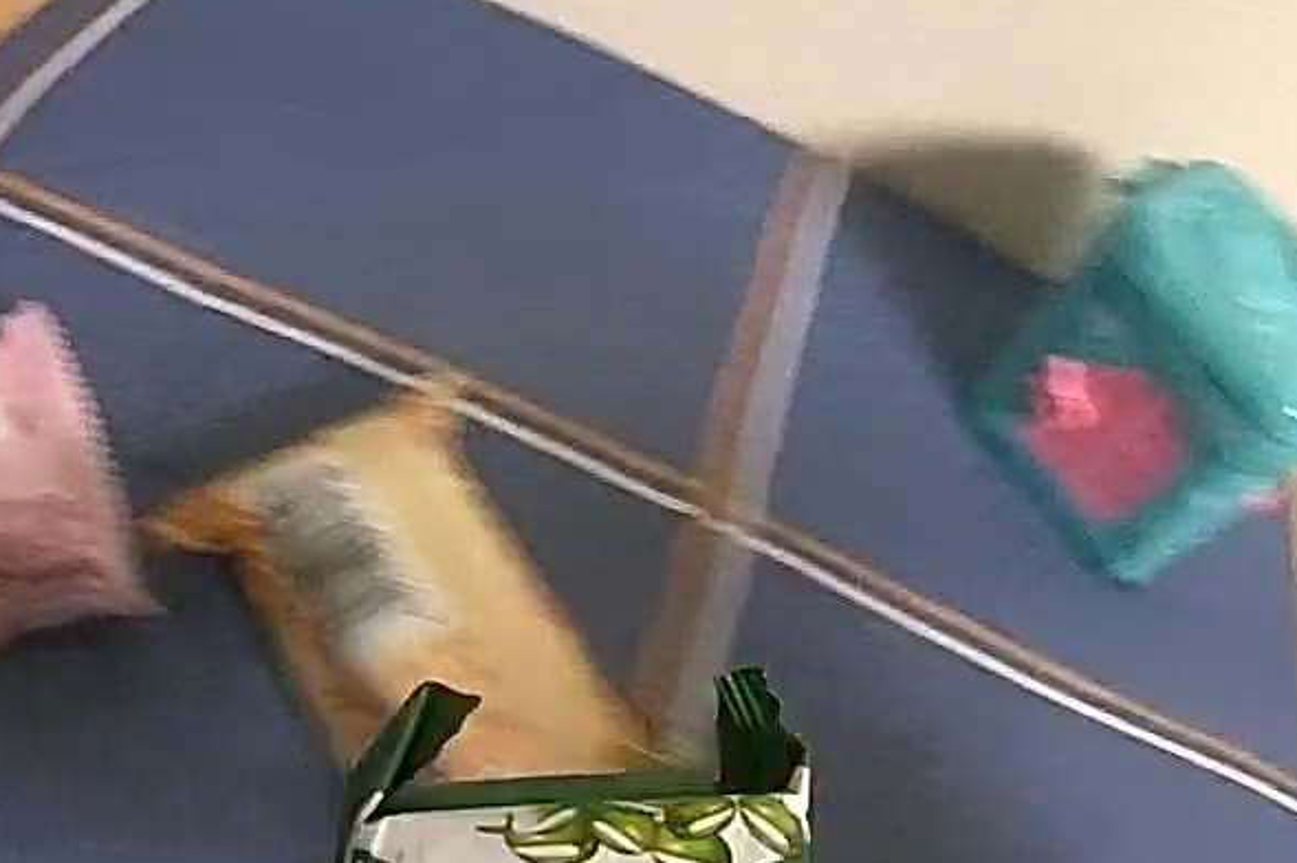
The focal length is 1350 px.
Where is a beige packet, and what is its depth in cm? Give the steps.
Position in the image: (364, 538)
Opposite edges: (301, 694), (526, 561)
Size in pixels = √((526 - 301)² + (694 - 561)²) = 261 px
Real size ≈ 4.7 cm
Distance = focal length · real size / size in pixels = 1350 · 4.7 / 261 = 24.3 cm
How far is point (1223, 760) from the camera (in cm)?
32.7
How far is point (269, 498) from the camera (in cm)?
23.2
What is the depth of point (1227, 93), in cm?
34.0
